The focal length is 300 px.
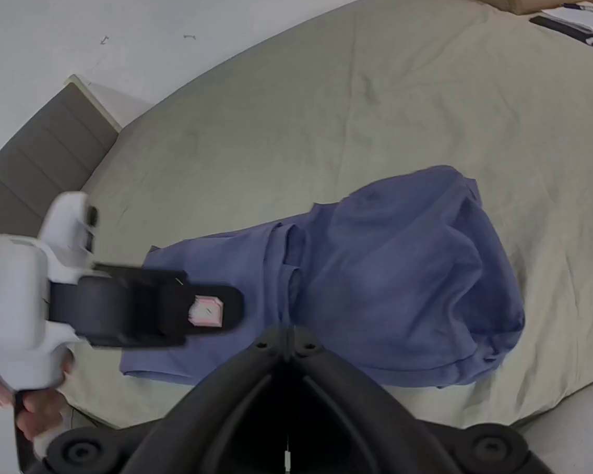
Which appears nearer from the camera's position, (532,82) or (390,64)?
(532,82)

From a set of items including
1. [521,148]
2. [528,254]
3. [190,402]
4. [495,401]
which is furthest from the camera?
[521,148]

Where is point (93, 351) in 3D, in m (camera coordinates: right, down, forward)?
(-0.294, 0.178, 0.353)

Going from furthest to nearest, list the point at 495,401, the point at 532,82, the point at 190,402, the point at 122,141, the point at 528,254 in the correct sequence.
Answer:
1. the point at 122,141
2. the point at 532,82
3. the point at 528,254
4. the point at 495,401
5. the point at 190,402

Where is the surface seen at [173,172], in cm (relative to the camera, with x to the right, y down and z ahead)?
(-25.1, -12.7, 55.9)

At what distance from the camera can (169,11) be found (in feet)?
2.742

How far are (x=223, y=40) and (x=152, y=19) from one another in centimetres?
31.1

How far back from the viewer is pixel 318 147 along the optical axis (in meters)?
0.388

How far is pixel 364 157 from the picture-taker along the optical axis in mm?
338

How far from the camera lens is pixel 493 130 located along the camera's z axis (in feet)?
0.901

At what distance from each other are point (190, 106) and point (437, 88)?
71.8 cm

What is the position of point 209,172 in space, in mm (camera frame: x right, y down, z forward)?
(-150, -109, 485)

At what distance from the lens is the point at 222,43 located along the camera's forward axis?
963mm

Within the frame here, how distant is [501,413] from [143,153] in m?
0.903

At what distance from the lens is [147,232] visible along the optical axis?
1.531 ft

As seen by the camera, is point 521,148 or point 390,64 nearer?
point 521,148

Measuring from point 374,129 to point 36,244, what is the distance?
1.218 feet

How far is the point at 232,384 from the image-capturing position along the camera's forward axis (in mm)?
74

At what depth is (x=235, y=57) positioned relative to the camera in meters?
0.947

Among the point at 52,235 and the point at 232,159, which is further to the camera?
the point at 232,159

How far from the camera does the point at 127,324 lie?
132 mm

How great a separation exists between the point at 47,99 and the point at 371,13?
1.561 m

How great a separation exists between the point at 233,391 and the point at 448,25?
68.5 cm
